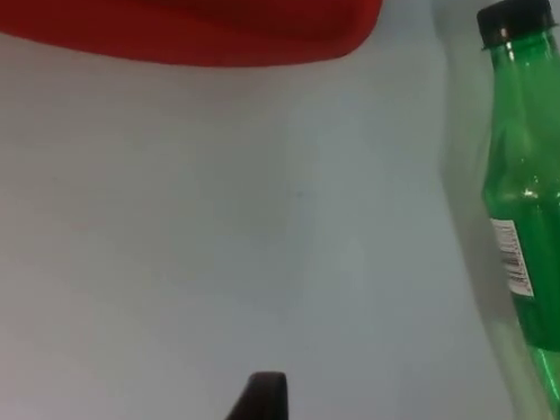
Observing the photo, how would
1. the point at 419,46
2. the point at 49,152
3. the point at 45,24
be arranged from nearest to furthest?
the point at 45,24 < the point at 49,152 < the point at 419,46

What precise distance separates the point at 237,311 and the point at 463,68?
0.149 meters

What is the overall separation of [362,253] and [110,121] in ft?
0.401

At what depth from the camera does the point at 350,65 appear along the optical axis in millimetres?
306

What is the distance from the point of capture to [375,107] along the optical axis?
30.8 centimetres

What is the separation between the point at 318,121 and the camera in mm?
304

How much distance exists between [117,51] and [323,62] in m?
0.088

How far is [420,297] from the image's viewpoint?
31.5cm

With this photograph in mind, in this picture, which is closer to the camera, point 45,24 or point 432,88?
point 45,24

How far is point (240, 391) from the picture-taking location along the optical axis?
30.5cm

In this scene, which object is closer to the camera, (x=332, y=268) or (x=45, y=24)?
(x=45, y=24)

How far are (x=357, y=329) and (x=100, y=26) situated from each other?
0.166m

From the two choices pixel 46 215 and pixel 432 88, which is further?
pixel 432 88

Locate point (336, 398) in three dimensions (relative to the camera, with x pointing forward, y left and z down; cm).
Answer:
(31.2, -2.6, 8.6)

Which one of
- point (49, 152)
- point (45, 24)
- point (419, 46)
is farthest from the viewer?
point (419, 46)

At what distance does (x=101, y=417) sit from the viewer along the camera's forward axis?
29.7 cm

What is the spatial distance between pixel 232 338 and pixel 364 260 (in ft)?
0.224

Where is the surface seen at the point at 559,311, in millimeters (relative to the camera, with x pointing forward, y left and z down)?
(273, -112, 41)

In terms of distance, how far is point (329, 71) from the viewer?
30.5 cm

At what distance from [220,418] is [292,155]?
12.0 centimetres

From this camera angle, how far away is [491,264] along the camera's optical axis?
12.56 inches

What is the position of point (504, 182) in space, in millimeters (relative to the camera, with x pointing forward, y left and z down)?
(283, -92, -11)

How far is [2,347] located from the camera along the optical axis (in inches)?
11.42
